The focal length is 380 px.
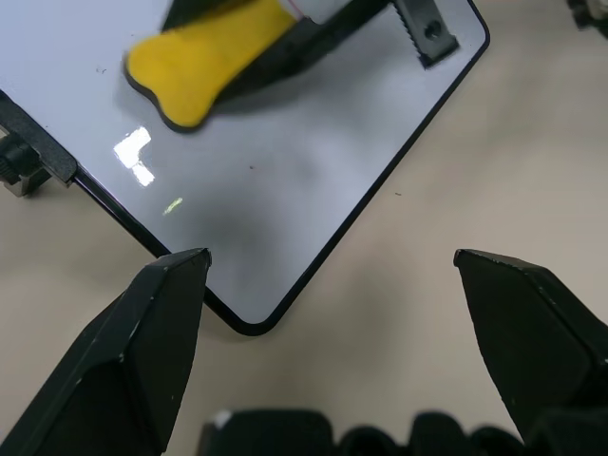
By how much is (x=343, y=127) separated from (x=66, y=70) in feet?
0.38

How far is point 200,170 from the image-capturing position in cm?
14.8

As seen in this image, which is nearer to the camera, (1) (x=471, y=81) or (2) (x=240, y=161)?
(2) (x=240, y=161)

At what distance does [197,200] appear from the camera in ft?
0.48

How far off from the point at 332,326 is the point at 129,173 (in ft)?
0.33

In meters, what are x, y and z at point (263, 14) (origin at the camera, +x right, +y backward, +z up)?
(-0.016, -0.145, 0.084)

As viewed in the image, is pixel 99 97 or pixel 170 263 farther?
pixel 99 97

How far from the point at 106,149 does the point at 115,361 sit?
0.10 m

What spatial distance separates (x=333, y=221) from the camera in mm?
178

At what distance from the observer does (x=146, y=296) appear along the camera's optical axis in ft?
0.23

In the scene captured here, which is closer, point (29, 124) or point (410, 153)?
point (29, 124)

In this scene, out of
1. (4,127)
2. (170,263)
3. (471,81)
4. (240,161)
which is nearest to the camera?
(170,263)

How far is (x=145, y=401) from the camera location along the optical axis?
0.206ft

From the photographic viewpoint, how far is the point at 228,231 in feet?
0.49

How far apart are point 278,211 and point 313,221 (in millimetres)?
18

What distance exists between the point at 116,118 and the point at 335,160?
96 millimetres

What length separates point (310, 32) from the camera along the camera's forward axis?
0.14 metres

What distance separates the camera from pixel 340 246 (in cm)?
18.3

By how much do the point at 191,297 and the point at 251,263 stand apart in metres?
0.06

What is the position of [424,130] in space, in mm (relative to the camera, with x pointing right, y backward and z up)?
(71, -221, 59)

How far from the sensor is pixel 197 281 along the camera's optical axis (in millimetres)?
95

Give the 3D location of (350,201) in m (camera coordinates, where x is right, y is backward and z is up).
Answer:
(0.023, -0.184, 0.014)

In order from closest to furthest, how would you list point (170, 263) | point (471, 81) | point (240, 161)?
1. point (170, 263)
2. point (240, 161)
3. point (471, 81)
